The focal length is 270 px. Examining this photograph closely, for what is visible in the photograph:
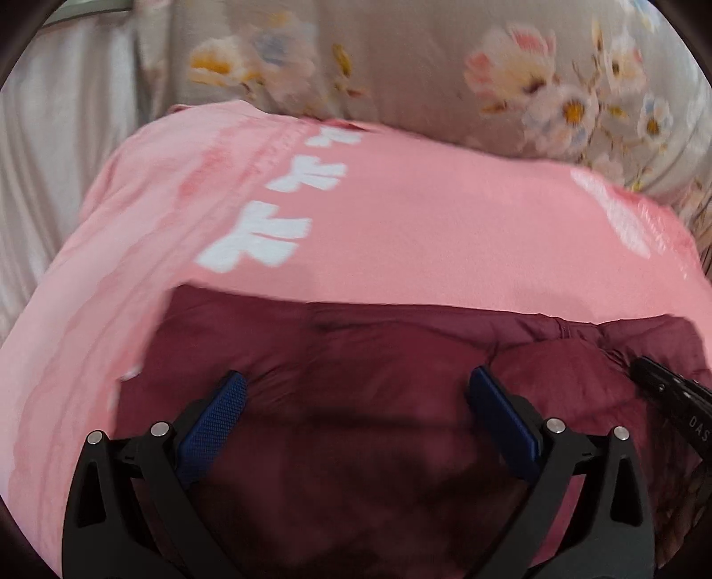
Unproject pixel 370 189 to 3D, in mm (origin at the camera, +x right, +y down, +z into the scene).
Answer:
(19, -126, 334)

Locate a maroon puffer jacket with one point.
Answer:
[378,369]

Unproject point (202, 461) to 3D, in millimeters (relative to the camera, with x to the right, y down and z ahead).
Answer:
(-51, 58, 67)

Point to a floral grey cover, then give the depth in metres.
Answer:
(400, 63), 0.358 metres

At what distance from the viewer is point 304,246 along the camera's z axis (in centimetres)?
25.0

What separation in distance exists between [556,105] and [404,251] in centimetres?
49.3

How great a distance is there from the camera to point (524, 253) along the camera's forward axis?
10.13 inches

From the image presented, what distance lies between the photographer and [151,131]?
34.9 cm

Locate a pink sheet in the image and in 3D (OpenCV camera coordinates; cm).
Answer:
(423,231), at (7.0, -5.9, 27.4)

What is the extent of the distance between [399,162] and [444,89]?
0.194 metres

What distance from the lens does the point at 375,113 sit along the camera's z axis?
0.477 metres

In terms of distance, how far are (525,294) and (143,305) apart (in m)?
0.342

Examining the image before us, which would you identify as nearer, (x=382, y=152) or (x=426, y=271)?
(x=426, y=271)

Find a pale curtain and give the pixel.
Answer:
(58, 147)

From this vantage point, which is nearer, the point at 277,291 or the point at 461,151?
the point at 277,291

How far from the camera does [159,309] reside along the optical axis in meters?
0.183

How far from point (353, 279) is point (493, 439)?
0.161m

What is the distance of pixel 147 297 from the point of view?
193 mm

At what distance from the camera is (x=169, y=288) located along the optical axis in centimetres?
20.1

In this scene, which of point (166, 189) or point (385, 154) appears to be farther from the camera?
point (385, 154)

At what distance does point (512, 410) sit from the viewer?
0.077m
